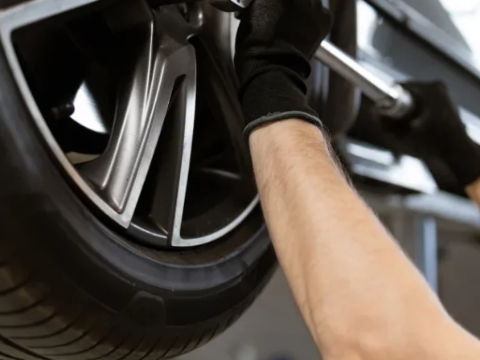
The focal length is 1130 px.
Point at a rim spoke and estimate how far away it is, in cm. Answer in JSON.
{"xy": [147, 125], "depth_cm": 93.6}
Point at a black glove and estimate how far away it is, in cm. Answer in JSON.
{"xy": [278, 50], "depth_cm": 97.1}
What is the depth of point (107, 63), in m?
0.997
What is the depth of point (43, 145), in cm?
82.2
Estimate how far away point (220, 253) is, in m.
1.004
